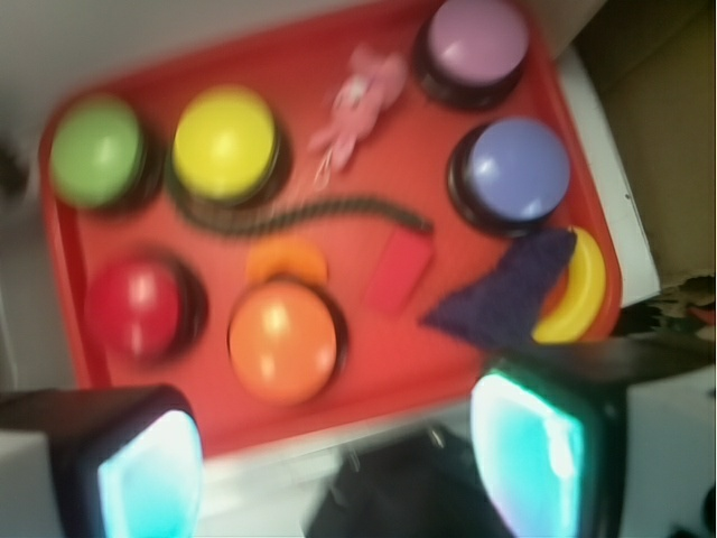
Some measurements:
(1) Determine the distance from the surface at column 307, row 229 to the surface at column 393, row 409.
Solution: 0.146 meters
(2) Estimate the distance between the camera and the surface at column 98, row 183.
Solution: 0.270 meters
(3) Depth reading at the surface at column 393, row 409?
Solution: 0.262 meters
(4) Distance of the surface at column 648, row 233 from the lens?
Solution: 0.283 meters
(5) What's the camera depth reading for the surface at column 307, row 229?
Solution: 0.281 meters
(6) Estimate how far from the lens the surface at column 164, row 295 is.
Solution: 0.255 meters
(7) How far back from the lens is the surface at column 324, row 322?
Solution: 0.249 meters
